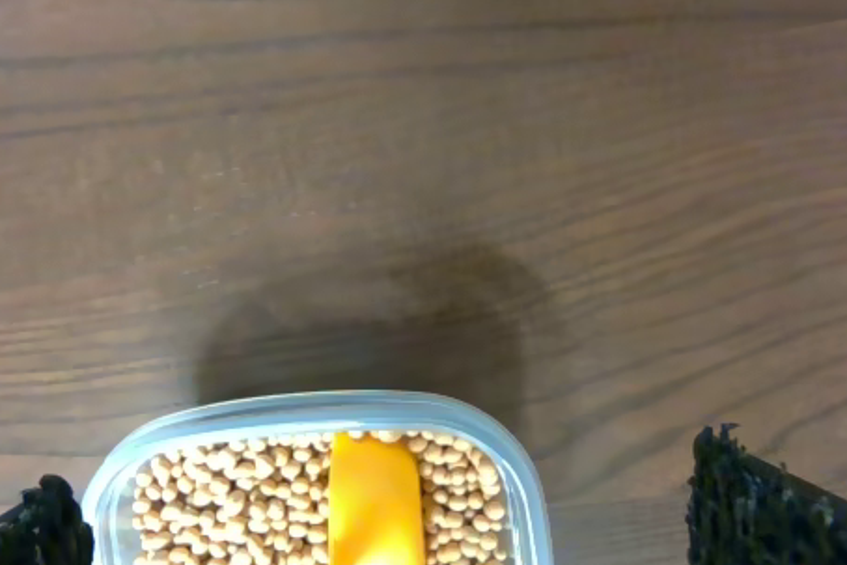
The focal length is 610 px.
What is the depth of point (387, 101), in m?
0.266
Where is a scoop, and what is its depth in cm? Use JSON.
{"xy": [377, 532], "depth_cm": 20.6}
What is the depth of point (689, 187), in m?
0.261
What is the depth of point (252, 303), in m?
0.276
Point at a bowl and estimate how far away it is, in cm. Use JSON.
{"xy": [344, 411], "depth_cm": 20.7}
